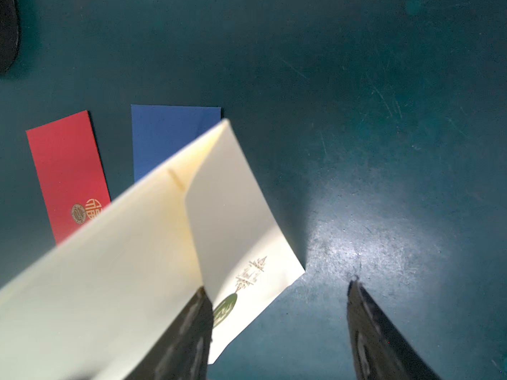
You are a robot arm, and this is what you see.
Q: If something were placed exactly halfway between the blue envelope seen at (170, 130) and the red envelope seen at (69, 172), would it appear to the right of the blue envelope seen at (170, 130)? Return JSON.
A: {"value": "no"}
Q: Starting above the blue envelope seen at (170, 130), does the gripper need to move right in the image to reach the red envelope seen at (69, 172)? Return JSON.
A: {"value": "no"}
